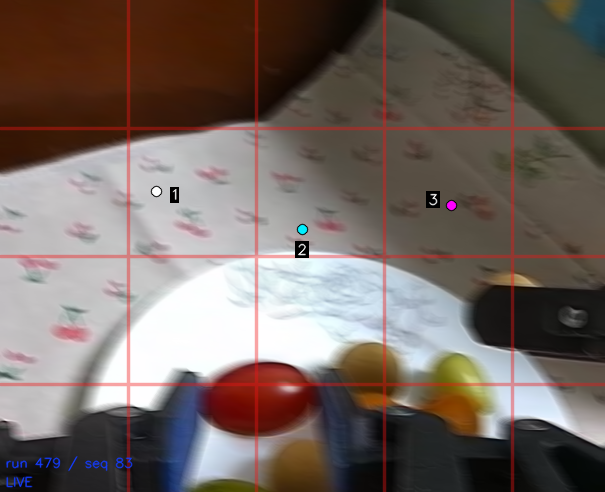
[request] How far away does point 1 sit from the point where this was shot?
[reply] Around 12.3 inches.
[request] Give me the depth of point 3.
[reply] 13.3 inches.
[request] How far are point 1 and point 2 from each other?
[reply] approx 3.1 inches
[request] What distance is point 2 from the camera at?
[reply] 12.8 inches, roughly.
